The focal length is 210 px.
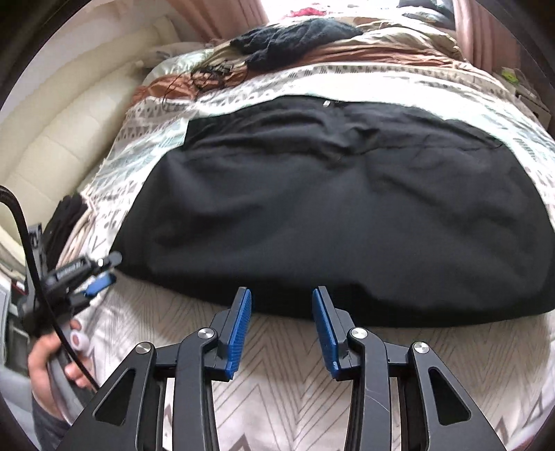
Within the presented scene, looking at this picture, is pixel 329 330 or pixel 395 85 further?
pixel 395 85

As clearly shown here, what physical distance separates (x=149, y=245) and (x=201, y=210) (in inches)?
3.11

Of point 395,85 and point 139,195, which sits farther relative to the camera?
point 395,85

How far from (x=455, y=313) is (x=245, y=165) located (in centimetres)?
27.8

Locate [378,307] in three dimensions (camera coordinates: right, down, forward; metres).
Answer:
(0.071, 0.050, 0.136)

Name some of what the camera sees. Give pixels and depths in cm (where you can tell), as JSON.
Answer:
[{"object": "black garment", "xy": [330, 207], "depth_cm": 19.7}, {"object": "dark knitted garment", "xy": [295, 35]}, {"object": "cream padded headboard", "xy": [69, 138]}]

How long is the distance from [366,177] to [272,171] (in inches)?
4.25

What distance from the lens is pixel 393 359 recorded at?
0.200 ft

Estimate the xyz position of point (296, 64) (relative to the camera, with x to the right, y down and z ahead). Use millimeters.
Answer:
(55, -571, 535)

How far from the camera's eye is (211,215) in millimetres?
219

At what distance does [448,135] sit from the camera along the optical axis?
20.7cm

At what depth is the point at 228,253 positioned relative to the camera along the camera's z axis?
0.189m

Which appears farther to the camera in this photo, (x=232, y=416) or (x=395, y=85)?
(x=395, y=85)

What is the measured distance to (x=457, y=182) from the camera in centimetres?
17.2

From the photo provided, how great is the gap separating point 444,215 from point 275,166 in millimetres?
198

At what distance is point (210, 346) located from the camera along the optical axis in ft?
0.224

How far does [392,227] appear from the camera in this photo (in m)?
0.174

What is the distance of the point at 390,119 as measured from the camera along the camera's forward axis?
257mm
